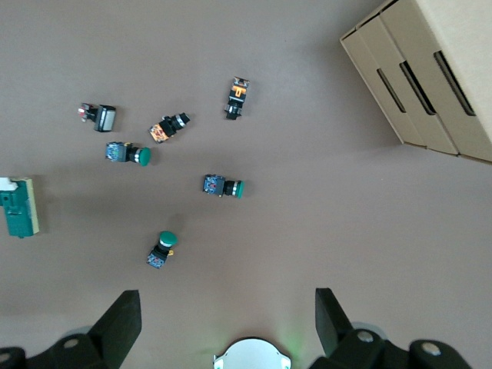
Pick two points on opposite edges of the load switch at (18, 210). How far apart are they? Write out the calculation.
Actual size ≈ 12.3 cm
Opposite edges: (14, 179), (22, 237)
Size in the image = √((22 - 14)² + (237 - 179)²) = 59 px
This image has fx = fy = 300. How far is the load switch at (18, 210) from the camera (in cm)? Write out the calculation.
Distance = focal length · actual size / size in the image = 300 · 12.3 / 59 = 62.5 cm
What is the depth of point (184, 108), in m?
0.58
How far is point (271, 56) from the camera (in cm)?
55.5
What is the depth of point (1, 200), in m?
0.58
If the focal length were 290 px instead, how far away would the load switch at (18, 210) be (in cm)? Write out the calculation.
Distance = focal length · actual size / size in the image = 290 · 12.3 / 59 = 60.5 cm
